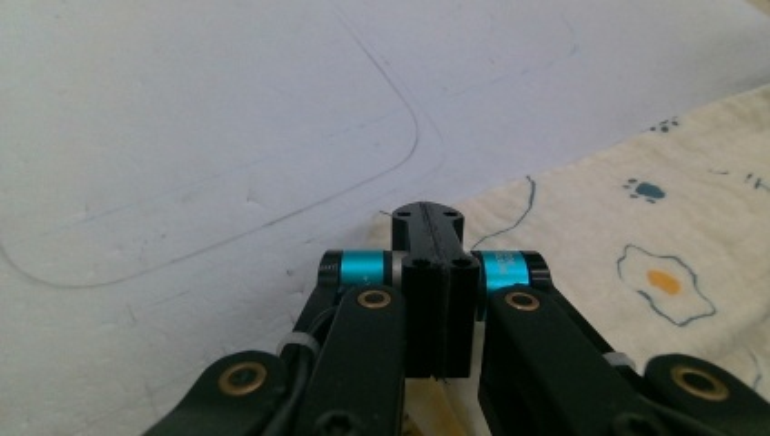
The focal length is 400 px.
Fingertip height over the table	2.0cm
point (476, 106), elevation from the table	0.0cm
